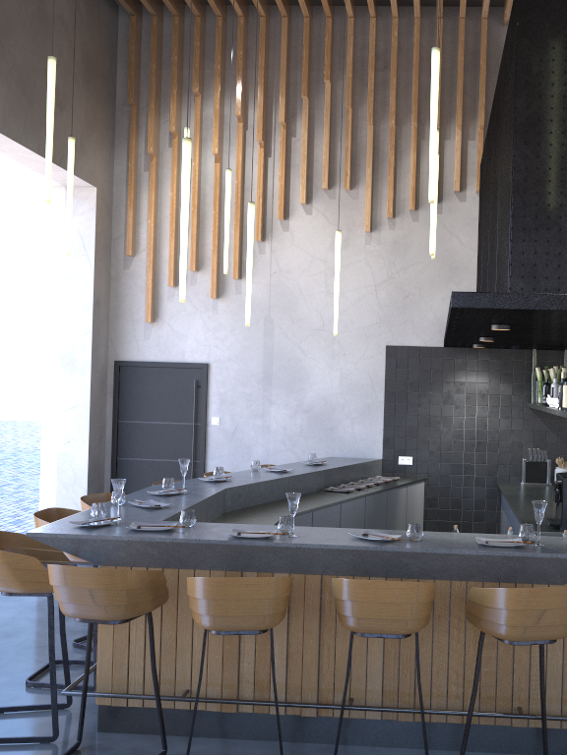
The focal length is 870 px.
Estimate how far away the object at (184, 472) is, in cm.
625.7
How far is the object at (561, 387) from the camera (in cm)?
702.9
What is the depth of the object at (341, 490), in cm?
785.8
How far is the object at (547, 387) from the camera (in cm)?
831.8
